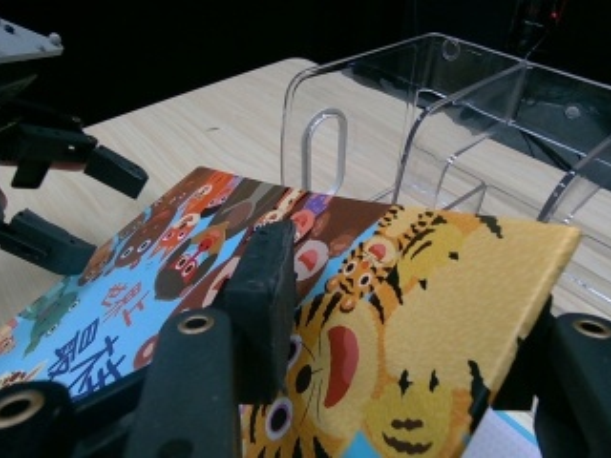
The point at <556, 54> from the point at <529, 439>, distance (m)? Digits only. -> 1.841
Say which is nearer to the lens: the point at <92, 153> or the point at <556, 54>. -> point at <92, 153>
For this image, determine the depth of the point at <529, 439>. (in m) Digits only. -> 0.225
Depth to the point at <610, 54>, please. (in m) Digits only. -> 1.423
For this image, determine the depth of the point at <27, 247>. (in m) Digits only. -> 0.220
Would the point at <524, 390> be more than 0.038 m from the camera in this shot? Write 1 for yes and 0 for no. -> 1
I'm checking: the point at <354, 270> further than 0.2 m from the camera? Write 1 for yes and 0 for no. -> 0
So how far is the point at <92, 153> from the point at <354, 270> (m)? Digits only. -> 0.266
